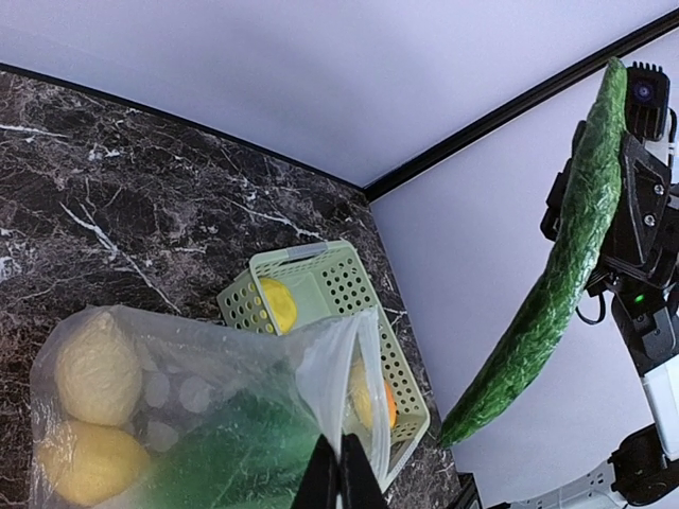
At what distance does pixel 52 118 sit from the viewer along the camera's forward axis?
30.6cm

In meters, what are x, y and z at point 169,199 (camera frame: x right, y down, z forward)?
(-0.193, -0.067, 0.405)

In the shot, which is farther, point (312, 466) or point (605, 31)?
point (605, 31)

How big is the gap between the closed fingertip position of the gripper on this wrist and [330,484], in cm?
2.5

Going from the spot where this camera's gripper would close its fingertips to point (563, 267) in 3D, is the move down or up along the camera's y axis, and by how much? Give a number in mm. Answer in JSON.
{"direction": "up", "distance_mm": 49}

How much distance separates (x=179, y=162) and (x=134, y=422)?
1.117 feet

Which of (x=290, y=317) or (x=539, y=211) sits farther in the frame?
(x=539, y=211)

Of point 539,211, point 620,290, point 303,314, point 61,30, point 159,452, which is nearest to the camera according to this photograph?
point 159,452

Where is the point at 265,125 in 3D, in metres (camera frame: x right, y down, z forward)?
(-0.110, -0.222, 0.586)

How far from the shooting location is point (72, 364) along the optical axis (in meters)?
0.198

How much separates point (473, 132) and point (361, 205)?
0.313m

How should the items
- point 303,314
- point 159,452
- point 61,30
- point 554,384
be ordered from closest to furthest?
point 159,452 → point 61,30 → point 303,314 → point 554,384

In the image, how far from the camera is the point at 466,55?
0.547 m

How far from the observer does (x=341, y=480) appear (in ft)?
0.242

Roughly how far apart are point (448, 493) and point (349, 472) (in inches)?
27.32

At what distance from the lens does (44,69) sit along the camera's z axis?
0.318m

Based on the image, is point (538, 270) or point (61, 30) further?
point (538, 270)

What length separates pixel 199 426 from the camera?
0.202m

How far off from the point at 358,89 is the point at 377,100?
0.053 meters

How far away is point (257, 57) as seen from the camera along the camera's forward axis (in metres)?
0.450

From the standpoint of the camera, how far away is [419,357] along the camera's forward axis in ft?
2.373

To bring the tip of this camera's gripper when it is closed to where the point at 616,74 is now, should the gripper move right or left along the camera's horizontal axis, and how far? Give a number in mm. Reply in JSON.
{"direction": "right", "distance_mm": 134}

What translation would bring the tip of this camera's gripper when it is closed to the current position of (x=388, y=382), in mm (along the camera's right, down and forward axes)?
(83, 131, 416)

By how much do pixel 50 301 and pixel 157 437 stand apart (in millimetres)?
160

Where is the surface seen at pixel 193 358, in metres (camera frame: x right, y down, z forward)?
(-0.092, 0.069, 0.227)

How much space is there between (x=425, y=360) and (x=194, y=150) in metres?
0.648

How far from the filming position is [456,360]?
75.4 cm
